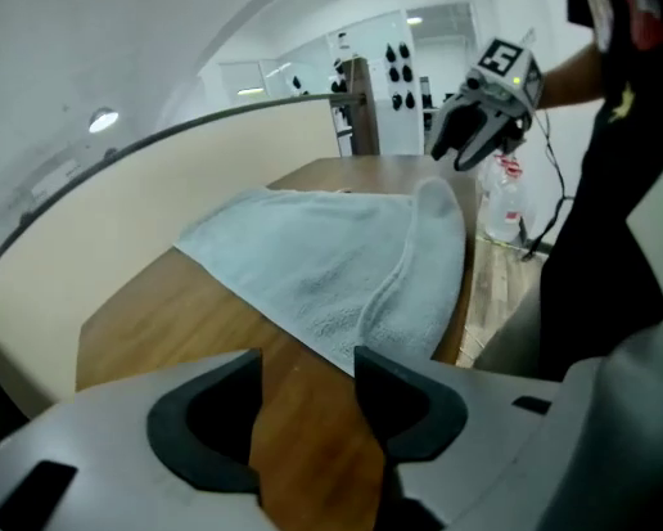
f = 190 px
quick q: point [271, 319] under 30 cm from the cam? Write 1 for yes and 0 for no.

1

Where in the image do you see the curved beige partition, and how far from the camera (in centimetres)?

[145, 187], 31 cm

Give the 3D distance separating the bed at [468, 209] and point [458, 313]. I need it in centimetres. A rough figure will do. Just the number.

no bed visible

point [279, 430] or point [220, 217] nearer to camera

point [279, 430]

